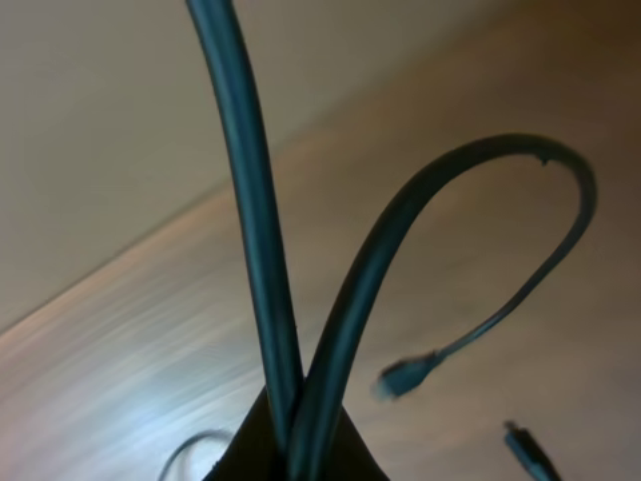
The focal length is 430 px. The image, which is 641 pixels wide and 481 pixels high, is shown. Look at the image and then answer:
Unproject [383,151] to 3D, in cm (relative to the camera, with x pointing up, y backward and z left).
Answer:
(10.4, -50.9, -7.3)

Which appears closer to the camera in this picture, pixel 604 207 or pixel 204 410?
pixel 604 207

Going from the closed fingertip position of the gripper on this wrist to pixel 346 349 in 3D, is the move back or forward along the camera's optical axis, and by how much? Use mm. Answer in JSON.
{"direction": "back", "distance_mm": 30}

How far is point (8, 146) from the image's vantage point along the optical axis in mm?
371

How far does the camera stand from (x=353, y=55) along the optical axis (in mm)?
485

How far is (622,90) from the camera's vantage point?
446 mm

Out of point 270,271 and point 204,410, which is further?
point 204,410

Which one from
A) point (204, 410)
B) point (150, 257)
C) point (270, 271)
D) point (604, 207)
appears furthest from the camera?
point (150, 257)

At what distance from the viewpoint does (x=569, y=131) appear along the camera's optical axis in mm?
452

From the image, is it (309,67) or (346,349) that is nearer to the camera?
(346,349)

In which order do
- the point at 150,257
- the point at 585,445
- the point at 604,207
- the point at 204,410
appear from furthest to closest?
1. the point at 150,257
2. the point at 204,410
3. the point at 604,207
4. the point at 585,445

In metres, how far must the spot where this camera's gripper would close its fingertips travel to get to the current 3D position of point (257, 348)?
0.419

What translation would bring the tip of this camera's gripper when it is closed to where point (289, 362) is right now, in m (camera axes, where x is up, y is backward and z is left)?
(0.016, 0.029, 0.000)

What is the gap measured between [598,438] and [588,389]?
41 mm

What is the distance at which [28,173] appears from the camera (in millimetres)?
405

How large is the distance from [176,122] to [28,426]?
470 mm

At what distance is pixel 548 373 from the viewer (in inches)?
16.03

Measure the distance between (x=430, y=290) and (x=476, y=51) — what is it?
0.281 metres

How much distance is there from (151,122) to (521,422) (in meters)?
0.456

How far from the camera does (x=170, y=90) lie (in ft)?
1.330

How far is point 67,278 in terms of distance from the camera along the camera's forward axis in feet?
1.931

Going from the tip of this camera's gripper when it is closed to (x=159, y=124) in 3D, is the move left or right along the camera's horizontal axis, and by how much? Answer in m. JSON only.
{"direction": "left", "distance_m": 0.160}

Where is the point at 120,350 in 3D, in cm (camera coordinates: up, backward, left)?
(-14.4, -55.4, 26.2)

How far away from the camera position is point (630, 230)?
41.5 cm

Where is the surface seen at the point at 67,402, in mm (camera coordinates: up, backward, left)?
(-217, -560, 339)

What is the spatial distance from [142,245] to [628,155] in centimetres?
57.2

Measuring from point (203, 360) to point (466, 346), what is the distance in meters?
0.299
